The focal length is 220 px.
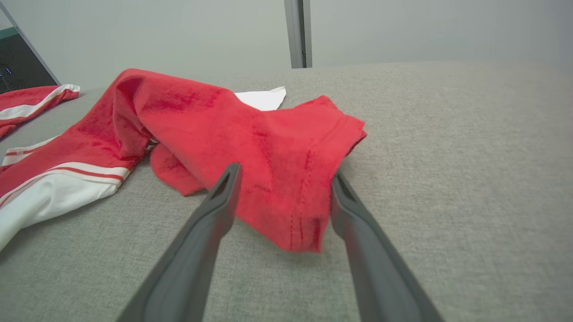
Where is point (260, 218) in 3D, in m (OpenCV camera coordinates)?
(-0.014, 0.035, 0.127)

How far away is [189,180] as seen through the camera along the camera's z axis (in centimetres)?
17.4

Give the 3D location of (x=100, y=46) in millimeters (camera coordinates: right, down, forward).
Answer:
(-633, -385, 721)

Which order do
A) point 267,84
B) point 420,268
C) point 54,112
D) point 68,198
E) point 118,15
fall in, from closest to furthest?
point 420,268 < point 68,198 < point 267,84 < point 54,112 < point 118,15

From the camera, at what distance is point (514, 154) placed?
165mm

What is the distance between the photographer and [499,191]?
0.143m

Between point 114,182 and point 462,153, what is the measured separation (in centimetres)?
29.2

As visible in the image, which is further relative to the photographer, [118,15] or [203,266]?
[118,15]

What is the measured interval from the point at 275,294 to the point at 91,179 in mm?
179

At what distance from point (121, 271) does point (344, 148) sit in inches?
6.38

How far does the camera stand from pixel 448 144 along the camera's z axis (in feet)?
0.594

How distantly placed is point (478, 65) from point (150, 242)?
0.446 meters

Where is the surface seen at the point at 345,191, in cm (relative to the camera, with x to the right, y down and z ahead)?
(2.5, 1.4, 8.9)

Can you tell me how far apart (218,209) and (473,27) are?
0.735 meters

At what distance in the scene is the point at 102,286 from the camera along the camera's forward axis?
133 millimetres

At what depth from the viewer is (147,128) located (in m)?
0.167

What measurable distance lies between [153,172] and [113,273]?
79 mm

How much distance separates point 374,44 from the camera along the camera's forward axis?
1.911 ft

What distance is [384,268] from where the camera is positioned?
0.061 m

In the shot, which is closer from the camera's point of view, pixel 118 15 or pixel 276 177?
pixel 276 177

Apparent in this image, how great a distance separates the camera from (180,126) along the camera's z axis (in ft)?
0.535

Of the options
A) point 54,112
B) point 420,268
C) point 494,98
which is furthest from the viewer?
point 54,112
